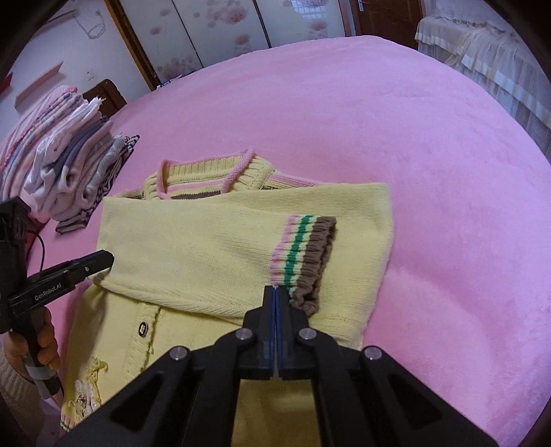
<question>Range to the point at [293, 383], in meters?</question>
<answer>0.100 m or so.</answer>
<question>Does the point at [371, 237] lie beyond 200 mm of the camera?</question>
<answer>No.</answer>
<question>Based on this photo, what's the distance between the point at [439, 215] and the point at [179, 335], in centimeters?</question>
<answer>approx 21.7 cm</answer>
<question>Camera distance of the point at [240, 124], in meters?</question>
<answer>Its depth is about 0.281 m.</answer>
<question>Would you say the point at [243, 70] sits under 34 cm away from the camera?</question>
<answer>No.</answer>
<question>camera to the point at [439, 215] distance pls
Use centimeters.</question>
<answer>About 12.9 cm.</answer>
